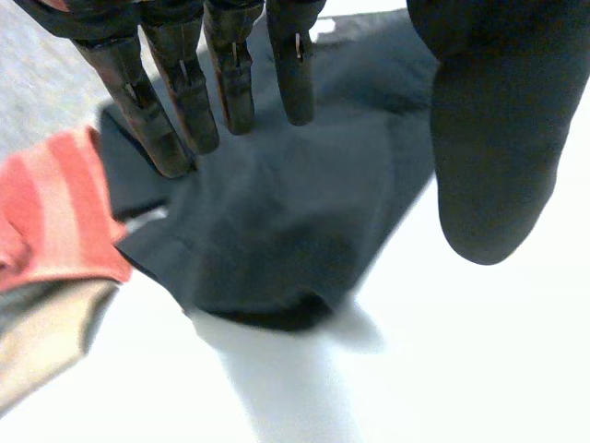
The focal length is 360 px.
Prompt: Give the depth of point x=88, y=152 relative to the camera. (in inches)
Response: 16 in

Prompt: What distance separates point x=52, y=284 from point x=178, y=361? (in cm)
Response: 14 cm

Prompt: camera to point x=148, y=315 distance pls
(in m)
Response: 0.27 m

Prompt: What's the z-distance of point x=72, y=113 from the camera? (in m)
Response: 0.62 m

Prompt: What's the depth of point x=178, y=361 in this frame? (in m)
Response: 0.24 m

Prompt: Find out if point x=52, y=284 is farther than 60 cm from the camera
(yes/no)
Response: no

